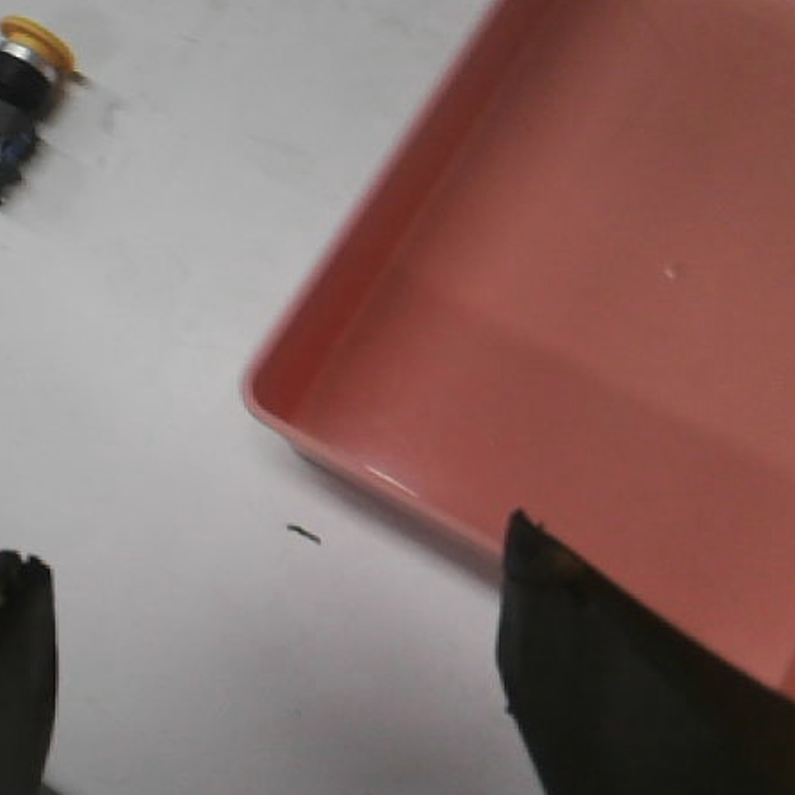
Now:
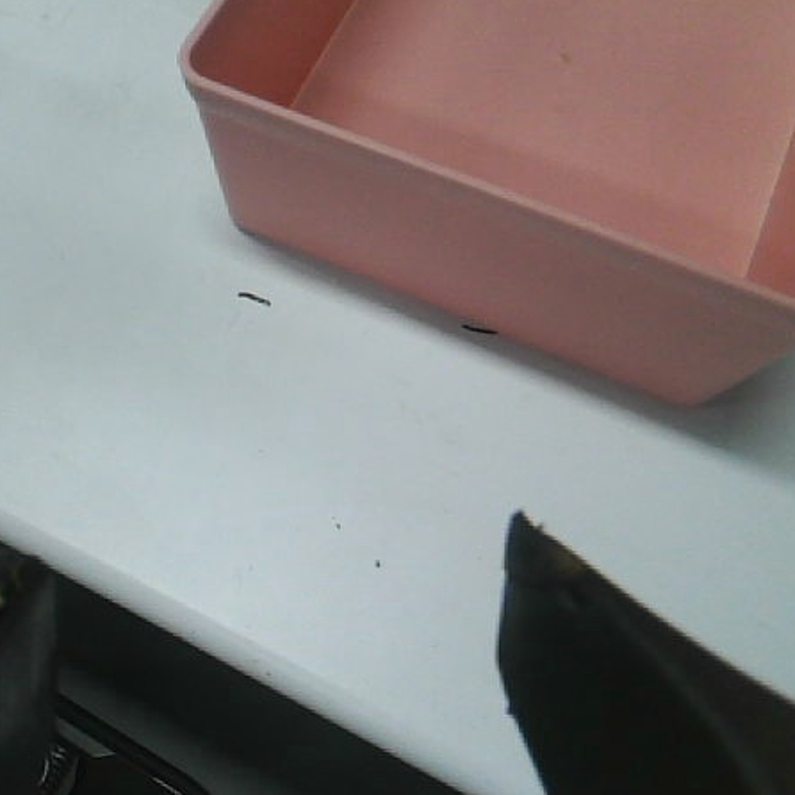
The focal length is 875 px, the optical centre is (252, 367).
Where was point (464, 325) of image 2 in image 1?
hidden
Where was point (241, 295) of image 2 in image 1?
[291, 527]
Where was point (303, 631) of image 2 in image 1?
out of view
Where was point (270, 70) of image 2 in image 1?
[338, 296]
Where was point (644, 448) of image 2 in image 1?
hidden
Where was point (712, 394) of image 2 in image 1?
hidden
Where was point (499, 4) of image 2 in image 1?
[603, 183]
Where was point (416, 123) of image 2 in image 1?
[493, 333]
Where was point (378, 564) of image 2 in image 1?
out of view
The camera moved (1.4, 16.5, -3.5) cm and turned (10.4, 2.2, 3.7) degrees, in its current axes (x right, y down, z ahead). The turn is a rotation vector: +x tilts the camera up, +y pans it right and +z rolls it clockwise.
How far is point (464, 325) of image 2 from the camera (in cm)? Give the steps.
Same point in image 1: hidden, so can't triangulate
Depth by eye: about 37.7 cm
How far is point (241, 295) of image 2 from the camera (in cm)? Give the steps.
Same point in image 1: (291, 527)
Lens distortion: small
Without the rotation = (291, 527) rotated by (-10.4, -2.2, -3.7) degrees = (275, 696)
Shift in y = 696 - 295 = 401 px
Pixels from centre = 696 - 367 = 329 px
Depth = (focal length * move down - pixels from centre * move ahead) / shift = (875 * 16.5 - 329 * (-3.5)) / 401 = (14437.5 - (-1151.5)) / 401 = 15589 / 401 = 38.9 cm
